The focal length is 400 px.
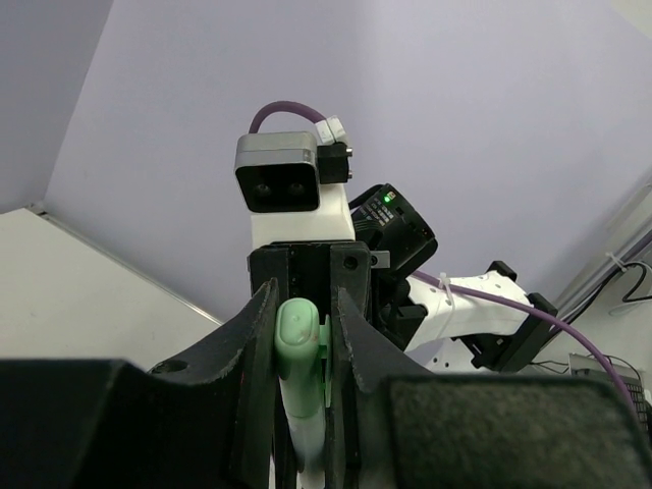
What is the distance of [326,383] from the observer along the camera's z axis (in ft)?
0.453

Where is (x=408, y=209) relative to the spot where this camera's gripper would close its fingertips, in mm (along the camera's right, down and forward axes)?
(68, -46, 147)

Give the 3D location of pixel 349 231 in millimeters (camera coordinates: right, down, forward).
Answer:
(15, -9, 231)

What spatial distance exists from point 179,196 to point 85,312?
0.280m

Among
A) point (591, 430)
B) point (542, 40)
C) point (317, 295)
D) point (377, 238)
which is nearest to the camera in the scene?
point (591, 430)

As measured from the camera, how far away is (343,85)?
2.358ft

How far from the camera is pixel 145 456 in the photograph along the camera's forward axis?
0.153 feet

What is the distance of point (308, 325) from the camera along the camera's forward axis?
126mm

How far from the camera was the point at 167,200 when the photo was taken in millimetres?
815

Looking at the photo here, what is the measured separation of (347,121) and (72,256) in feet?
1.902

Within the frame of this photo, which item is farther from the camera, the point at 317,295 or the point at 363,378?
the point at 317,295

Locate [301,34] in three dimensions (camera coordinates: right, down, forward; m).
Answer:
(-0.041, -0.373, 0.695)

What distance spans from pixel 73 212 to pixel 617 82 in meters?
1.083

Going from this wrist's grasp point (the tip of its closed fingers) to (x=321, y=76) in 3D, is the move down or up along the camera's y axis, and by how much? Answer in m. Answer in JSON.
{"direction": "up", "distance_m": 0.324}

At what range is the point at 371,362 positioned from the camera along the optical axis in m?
0.079

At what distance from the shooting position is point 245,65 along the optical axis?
717 mm

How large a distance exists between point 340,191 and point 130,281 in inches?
27.02

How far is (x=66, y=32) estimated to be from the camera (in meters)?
0.644

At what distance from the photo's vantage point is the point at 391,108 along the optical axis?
72.8 cm

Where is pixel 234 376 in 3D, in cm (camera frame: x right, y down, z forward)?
(-1.7, 2.4, 7.5)

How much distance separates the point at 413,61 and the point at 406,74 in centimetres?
2.4

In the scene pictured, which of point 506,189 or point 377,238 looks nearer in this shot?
point 377,238

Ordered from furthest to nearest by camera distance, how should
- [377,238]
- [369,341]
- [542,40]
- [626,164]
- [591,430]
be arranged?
[626,164] → [542,40] → [377,238] → [369,341] → [591,430]

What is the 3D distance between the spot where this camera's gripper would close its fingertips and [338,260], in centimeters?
6.0

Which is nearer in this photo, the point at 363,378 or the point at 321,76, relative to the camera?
the point at 363,378

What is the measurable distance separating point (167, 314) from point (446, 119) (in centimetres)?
64.2

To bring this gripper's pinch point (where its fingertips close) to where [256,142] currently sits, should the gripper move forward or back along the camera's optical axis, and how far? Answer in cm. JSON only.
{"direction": "forward", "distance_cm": 5.4}
